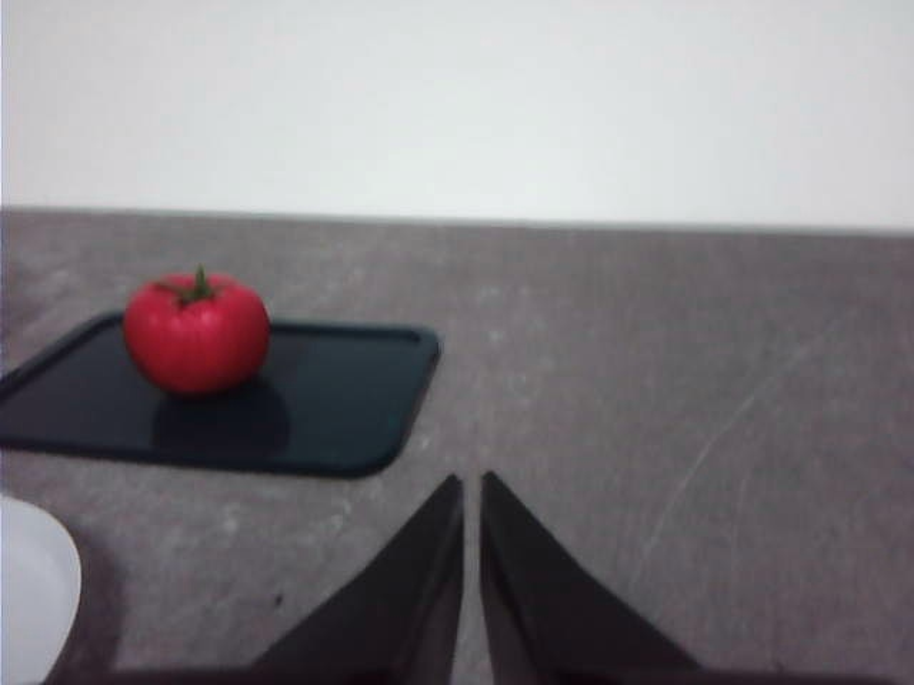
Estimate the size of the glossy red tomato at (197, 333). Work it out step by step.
True span: about 7.6 cm
Endpoints: (183, 274), (211, 391)
Apparent span = sqrt((211 - 183)^2 + (391 - 274)^2) = 120 px
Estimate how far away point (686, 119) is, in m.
0.64
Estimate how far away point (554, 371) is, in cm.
43.0
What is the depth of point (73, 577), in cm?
26.1
